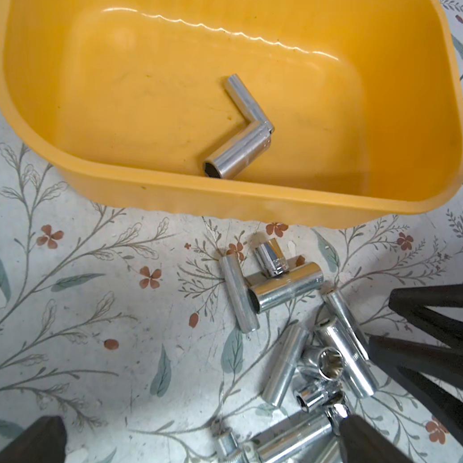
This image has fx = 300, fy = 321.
Would a rightward sideways sweep of the gripper, in the camera's view, be the direction that could clip the metal socket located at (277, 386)?
Answer:
yes
If this photo were mirrored horizontally, on which side of the metal socket would the gripper appear, right or left?
Answer:
right
